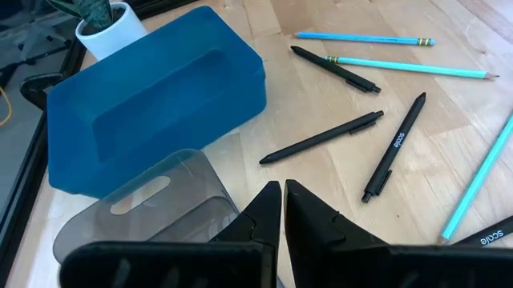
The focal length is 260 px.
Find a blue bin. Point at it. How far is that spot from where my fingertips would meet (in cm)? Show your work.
Where the fingertips would meet: at (282, 191), depth ≈ 11.0 cm
Blue bin: at (152, 104), depth ≈ 38.7 cm
Forward = object depth - fingertip depth = 38.7 - 11.0 = 27.7 cm
Right of the fingertips ≈ -16.9 cm
Down from the fingertips ≈ -8.2 cm
Straight-line distance = √(forward² + right² + down²) = √(27.7² + (-16.9)² + (-8.2)²) = 33.5 cm
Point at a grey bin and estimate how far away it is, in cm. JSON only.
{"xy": [160, 209], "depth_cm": 25.6}
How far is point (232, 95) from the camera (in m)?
0.284
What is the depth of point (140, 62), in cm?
38.2
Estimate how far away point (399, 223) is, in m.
0.225
